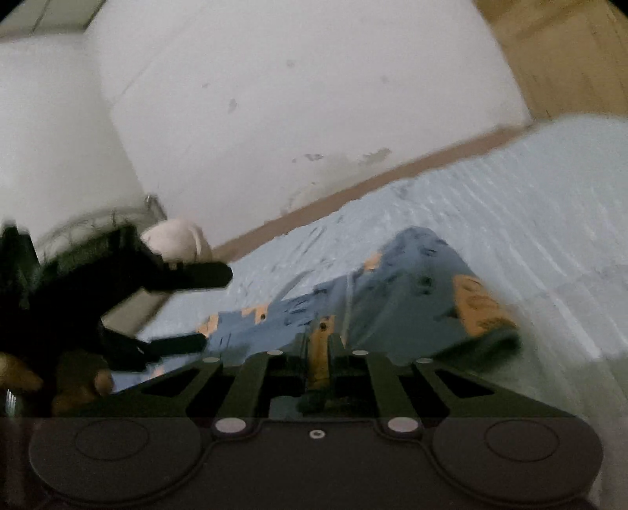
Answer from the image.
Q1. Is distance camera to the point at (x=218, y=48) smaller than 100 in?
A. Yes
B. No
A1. A

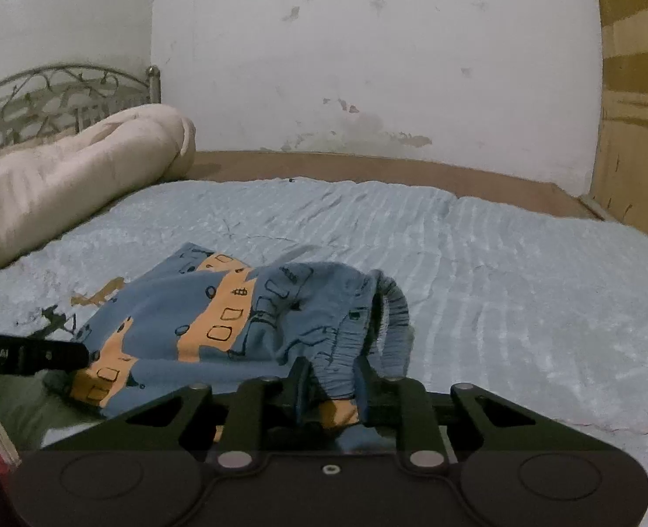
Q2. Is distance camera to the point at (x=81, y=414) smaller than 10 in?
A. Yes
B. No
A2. A

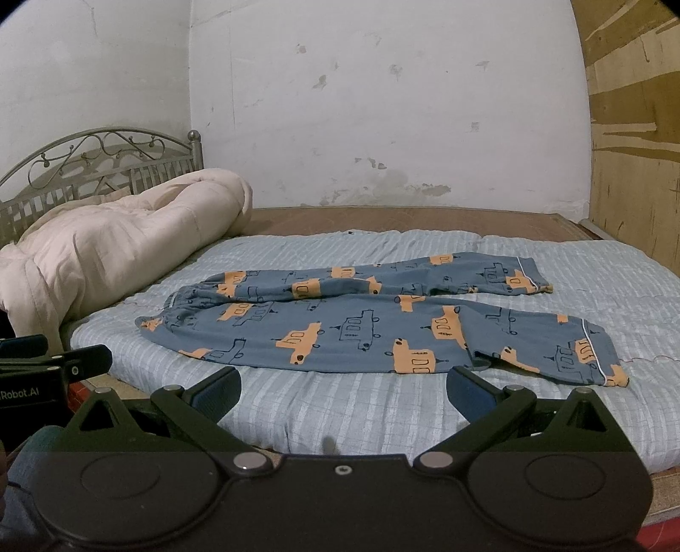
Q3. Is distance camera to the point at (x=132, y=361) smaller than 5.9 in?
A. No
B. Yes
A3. A

